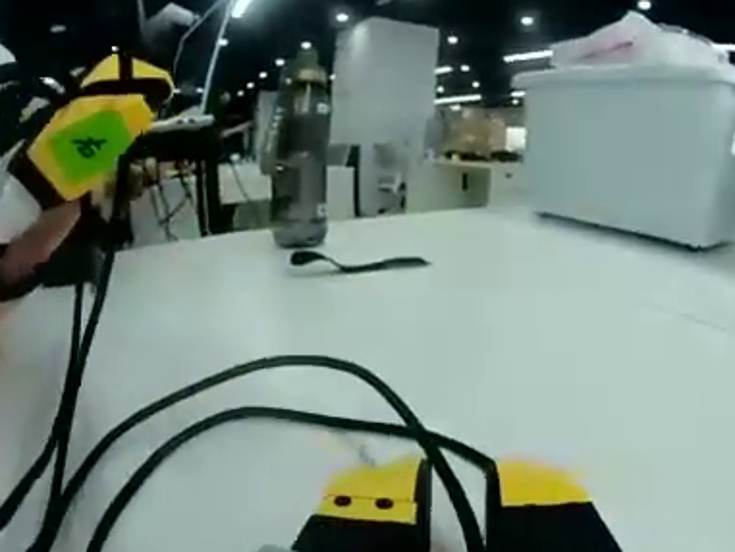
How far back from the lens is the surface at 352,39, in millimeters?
roughly 4488 millimeters

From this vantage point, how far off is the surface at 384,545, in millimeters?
roughly 63 millimeters

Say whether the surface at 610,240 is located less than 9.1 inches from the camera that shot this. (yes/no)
no

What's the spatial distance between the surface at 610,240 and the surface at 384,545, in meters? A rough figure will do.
roughly 0.60 meters

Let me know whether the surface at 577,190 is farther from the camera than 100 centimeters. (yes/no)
no

